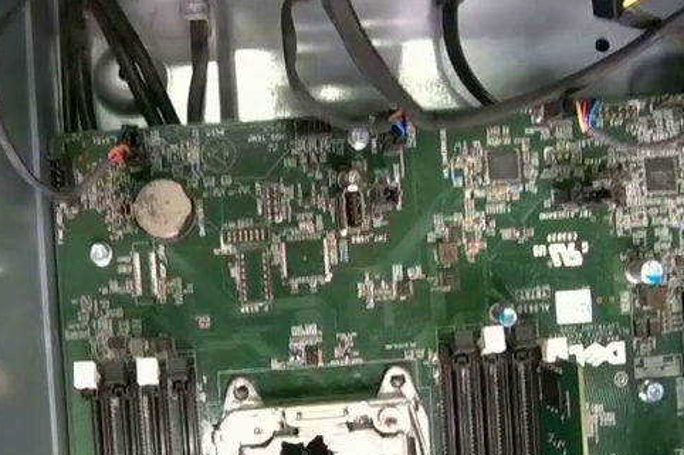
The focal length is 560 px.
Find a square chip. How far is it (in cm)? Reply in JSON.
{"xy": [660, 167], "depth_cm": 20.2}
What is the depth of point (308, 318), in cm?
20.1
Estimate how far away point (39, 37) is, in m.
0.20
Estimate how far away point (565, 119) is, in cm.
20.2
